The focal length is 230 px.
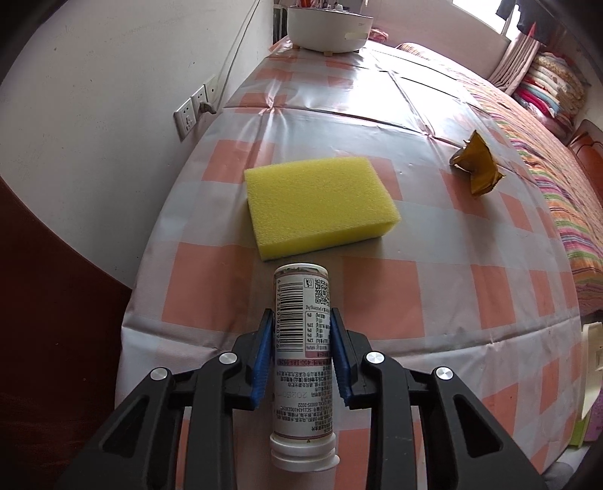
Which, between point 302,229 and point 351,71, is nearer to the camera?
point 302,229

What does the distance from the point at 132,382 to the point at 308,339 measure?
0.387 feet

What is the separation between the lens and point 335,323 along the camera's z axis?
10.4cm

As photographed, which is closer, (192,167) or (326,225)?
(326,225)

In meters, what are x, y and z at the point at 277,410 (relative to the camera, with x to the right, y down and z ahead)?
(-0.010, 0.067, 0.085)

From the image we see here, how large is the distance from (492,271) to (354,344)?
16.8 cm

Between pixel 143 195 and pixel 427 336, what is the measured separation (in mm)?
512

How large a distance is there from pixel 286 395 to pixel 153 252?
12.9 cm

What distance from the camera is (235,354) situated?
0.252ft

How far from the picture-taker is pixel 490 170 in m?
0.169

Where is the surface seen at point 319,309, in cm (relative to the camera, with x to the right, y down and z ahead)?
(0.8, 2.4, 10.1)

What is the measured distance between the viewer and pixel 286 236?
0.399 ft

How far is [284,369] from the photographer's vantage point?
9.1 centimetres

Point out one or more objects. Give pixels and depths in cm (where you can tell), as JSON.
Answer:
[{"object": "striped bed", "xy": [572, 211]}, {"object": "small white tube bottle", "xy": [301, 346], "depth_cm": 9.3}, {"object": "table", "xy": [471, 263], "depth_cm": 15.7}, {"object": "yellow sponge", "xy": [320, 207], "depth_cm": 13.1}, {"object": "crumpled gold wrapper", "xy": [476, 164], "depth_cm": 18.2}, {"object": "white bowl", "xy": [329, 26]}]

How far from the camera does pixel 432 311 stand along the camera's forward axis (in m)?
0.138

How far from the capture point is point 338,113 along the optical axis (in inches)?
9.19

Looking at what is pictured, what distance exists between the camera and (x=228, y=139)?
7.74 inches

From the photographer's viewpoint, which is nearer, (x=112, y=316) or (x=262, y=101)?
(x=112, y=316)
